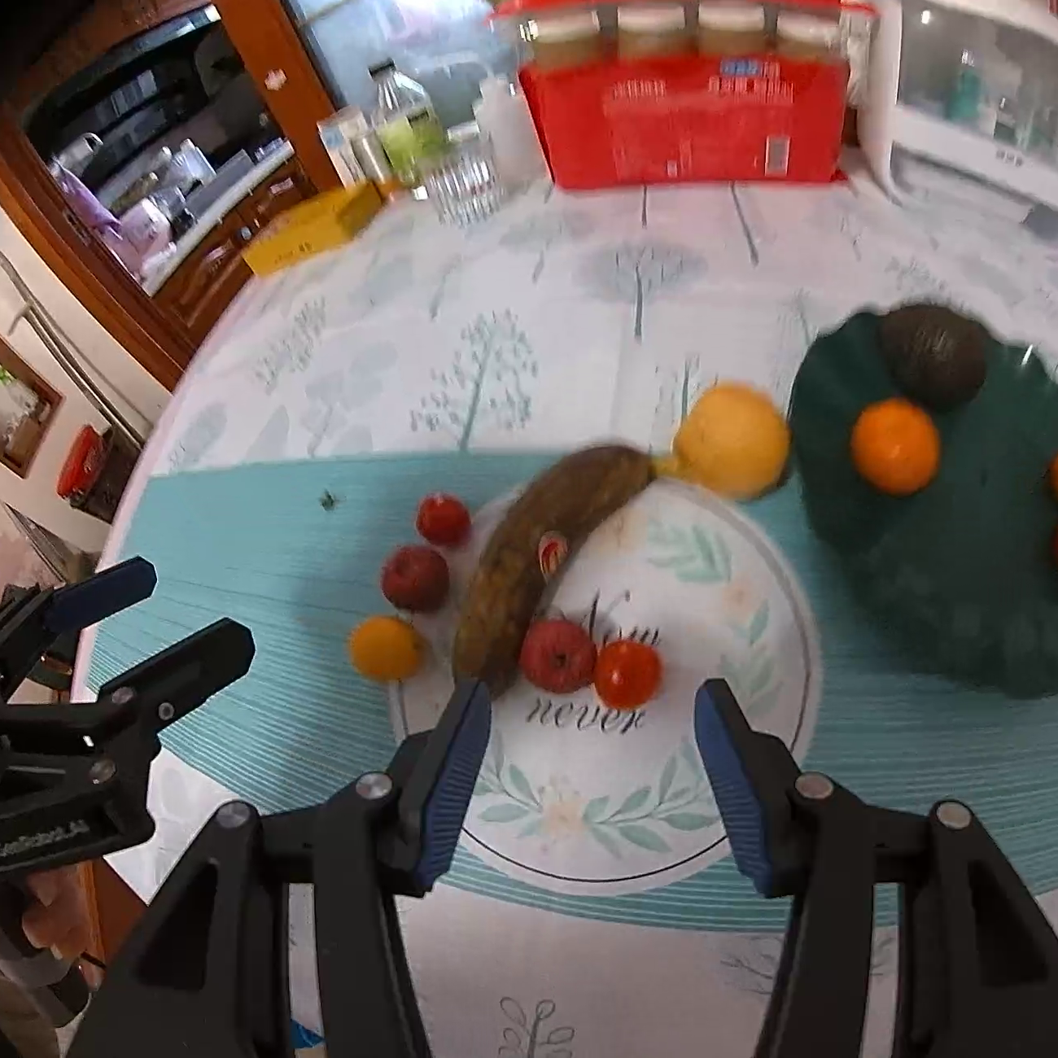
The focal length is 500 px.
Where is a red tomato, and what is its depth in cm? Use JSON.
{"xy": [628, 670], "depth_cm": 19.4}
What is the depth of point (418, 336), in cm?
33.6
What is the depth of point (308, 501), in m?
0.292
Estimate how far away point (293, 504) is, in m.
0.293
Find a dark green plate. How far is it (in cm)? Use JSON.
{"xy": [954, 567], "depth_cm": 19.6}
